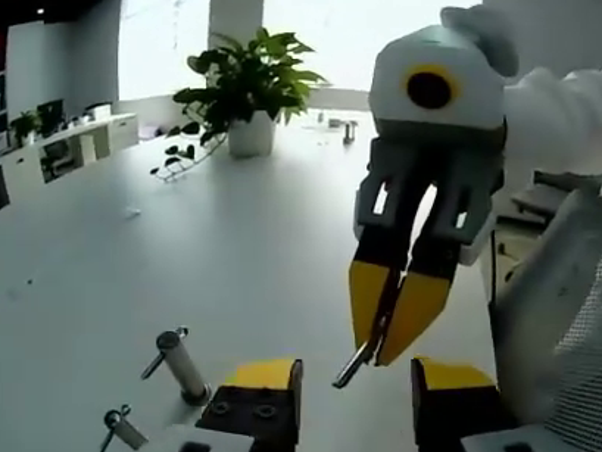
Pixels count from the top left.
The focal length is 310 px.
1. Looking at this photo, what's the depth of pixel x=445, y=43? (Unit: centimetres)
12.1 centimetres
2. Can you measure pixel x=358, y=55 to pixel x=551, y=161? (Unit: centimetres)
242.3 centimetres
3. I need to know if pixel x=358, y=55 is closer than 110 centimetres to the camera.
Nope
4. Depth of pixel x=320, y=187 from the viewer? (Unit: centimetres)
62.6 centimetres
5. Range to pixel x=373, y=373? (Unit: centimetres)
23.3 centimetres
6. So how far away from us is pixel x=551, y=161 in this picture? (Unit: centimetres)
19.1 centimetres
